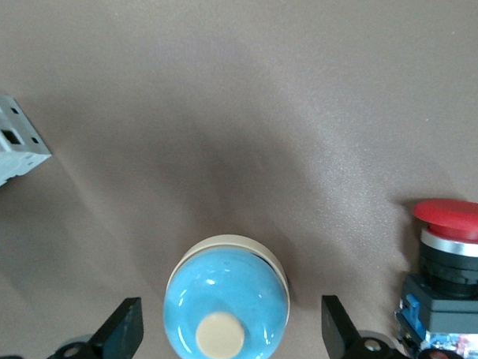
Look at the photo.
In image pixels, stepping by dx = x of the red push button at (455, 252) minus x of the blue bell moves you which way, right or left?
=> right
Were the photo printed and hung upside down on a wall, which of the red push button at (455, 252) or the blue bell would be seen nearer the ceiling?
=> the blue bell
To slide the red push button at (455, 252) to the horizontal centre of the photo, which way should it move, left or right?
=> left
